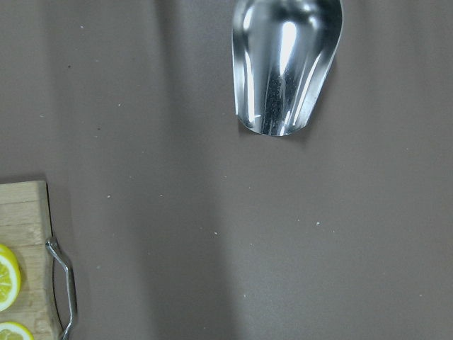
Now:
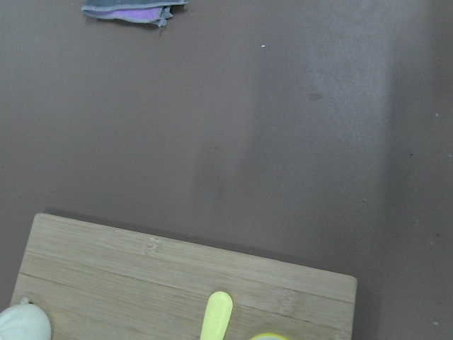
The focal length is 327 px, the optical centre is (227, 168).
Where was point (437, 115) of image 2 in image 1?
[80, 26]
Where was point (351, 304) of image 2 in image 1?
[35, 201]
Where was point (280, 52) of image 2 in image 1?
out of view
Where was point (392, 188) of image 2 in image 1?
[59, 100]
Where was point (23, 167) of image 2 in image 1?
out of view
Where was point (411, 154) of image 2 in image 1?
[67, 66]
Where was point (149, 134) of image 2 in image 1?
out of view
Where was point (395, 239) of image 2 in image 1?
[69, 141]
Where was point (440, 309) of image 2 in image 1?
[110, 184]
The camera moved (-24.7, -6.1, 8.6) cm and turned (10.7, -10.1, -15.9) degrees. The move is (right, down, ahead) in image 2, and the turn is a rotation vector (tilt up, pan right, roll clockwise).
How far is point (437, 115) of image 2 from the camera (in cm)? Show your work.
In image 1: (80, 26)
Lens distortion: small
Corrected for the turn = (80, 26) rotated by (-10.7, 10.1, 15.9) degrees = (182, 75)
Disparity in x = 182 − 437 = -255 px
Pixels from centre = 182 − 227 = -45 px
Depth = (focal length × move right − pixels from centre × move ahead) ÷ disparity = (327 × (-24.7) − (-45) × 8.6) ÷ (-255) = (-8076.9 − (-387)) ÷ (-255) = -7689.9 ÷ (-255) = 30.2 cm
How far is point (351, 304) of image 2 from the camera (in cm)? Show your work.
In image 1: (35, 201)
Lens distortion: small
Corrected for the turn = (35, 201) rotated by (-10.7, 10.1, 15.9) degrees = (93, 215)
Disparity in x = 93 − 351 = -258 px
Pixels from centre = 93 − 227 = -134 px
Depth = (focal length × move right − pixels from centre × move ahead) ÷ disparity = (327 × (-24.7) − (-134) × 8.6) ÷ (-258) = (-8076.9 − (-1152.4)) ÷ (-258) = -6924.5 ÷ (-258) = 26.8 cm
